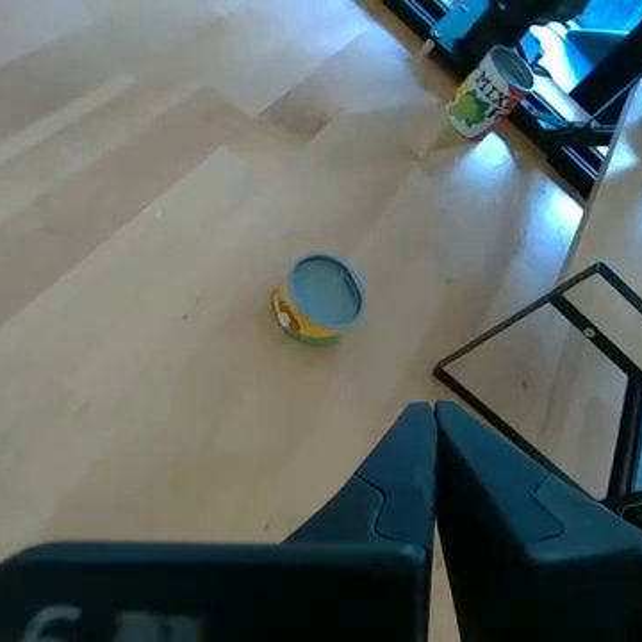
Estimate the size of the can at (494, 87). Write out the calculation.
True span ≈ 10.1 cm
Opposite edges: (457, 130), (520, 58)
Span in pixels = √((520 − 457)² + (130 − 58)²) = 96 px
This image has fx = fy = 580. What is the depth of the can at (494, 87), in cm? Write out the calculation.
Distance = focal length × true span / span in pixels = 580 × 10.1 / 96 = 61.0 cm
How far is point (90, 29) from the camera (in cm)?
46.6
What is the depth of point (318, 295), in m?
0.433
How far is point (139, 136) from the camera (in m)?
0.447
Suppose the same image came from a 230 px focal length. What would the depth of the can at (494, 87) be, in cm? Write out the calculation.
Distance = focal length × true span / span in pixels = 230 × 10.1 / 96 = 24.2 cm
